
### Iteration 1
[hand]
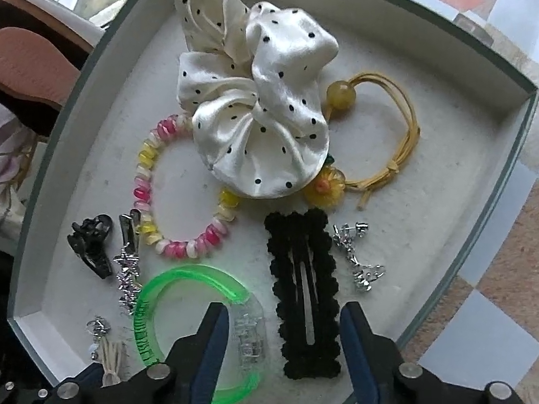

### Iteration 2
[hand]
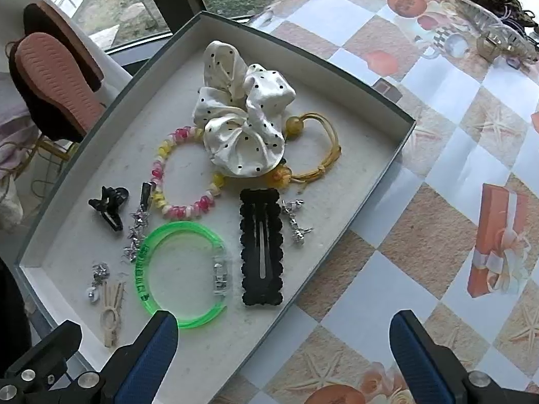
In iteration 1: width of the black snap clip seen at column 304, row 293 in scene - 28 mm.
